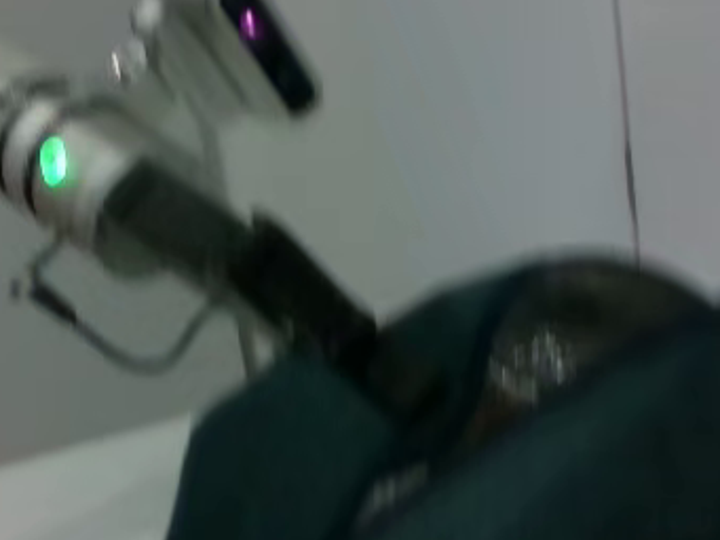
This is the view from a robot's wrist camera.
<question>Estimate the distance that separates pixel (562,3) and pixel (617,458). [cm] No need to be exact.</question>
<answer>Looks like 61 centimetres.</answer>
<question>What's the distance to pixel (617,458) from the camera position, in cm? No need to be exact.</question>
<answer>Approximately 24 centimetres.</answer>
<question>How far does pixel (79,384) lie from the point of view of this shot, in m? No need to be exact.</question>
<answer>The depth is 1.59 metres.</answer>
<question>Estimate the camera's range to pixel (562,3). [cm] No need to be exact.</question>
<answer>Approximately 81 centimetres.</answer>
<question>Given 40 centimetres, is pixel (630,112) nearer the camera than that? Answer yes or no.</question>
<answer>No.</answer>
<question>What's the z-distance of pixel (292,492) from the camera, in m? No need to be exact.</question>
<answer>Roughly 0.32 metres from the viewpoint.</answer>
